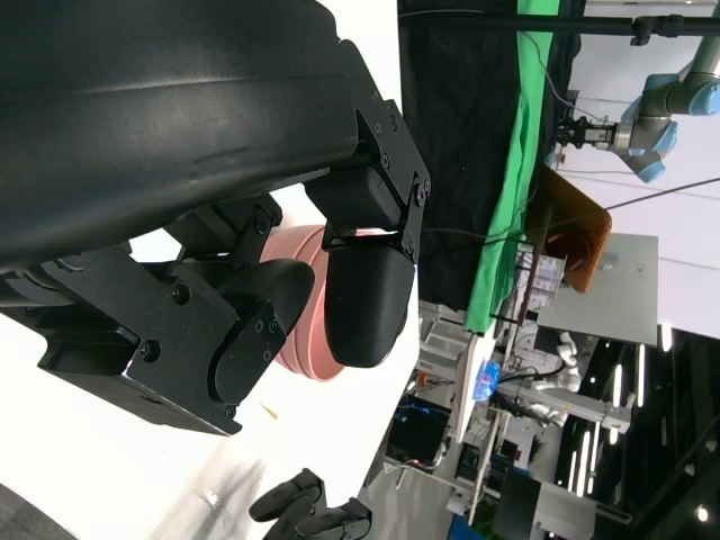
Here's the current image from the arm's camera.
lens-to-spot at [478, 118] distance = 85.0cm.
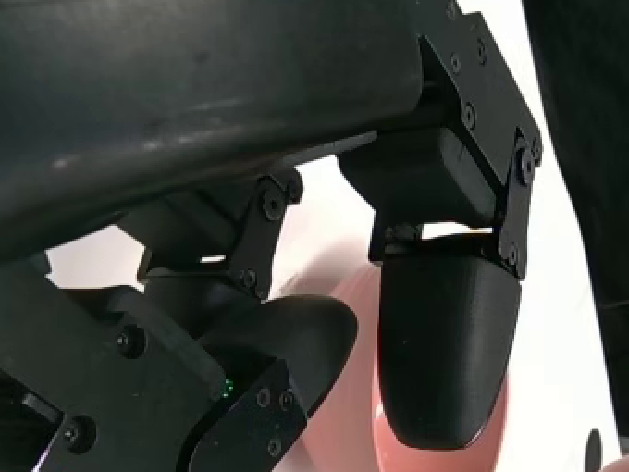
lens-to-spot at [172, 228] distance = 14.0cm.
